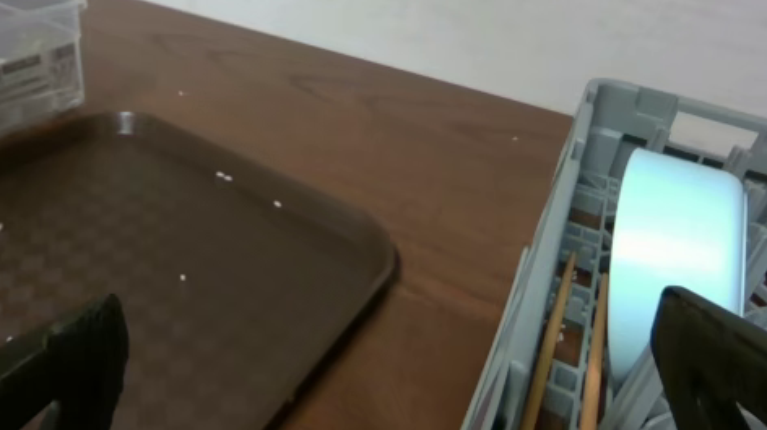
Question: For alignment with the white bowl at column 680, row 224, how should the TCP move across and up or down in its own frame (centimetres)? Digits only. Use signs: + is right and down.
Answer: 13, 6

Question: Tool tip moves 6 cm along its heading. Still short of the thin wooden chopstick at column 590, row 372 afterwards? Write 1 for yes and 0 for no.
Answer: 1

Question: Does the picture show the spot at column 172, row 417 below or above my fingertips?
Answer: below

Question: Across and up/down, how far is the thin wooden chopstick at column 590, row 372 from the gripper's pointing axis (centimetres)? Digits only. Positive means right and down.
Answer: 11, 15

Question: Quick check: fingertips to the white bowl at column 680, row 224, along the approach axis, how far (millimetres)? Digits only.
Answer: 120

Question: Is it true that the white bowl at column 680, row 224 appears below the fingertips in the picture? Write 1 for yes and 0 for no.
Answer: 0

